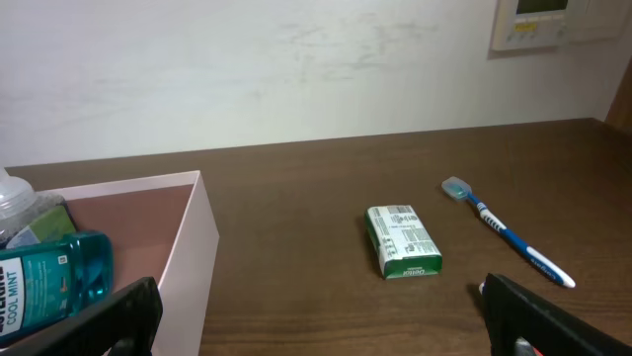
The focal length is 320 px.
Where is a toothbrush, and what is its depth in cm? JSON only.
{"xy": [455, 187], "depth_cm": 42.4}
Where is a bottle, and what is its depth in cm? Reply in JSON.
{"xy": [55, 273], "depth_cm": 26.6}
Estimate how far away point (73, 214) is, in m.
0.345
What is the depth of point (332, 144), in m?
0.605
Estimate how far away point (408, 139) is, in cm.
60.1
